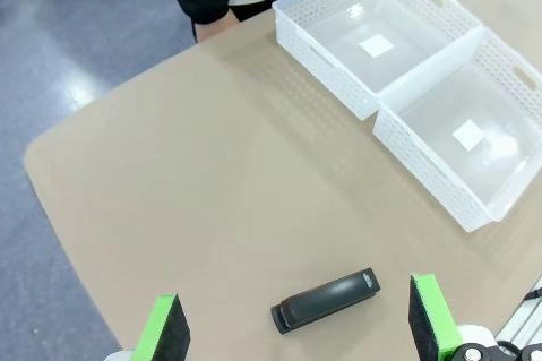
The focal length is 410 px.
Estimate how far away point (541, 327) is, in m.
0.569
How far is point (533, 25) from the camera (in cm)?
71.8
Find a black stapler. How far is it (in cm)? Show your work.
Position in the image: (327, 300)
Edges: (274, 320), (375, 278)
Size in the image = sqrt((375 - 274)^2 + (320 - 278)^2) = 109 px
Physical size ≈ 11.8 cm
Depth = focal length * physical size / size in the image = 410 * 11.8 / 109 = 44.4 cm
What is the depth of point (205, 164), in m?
0.526
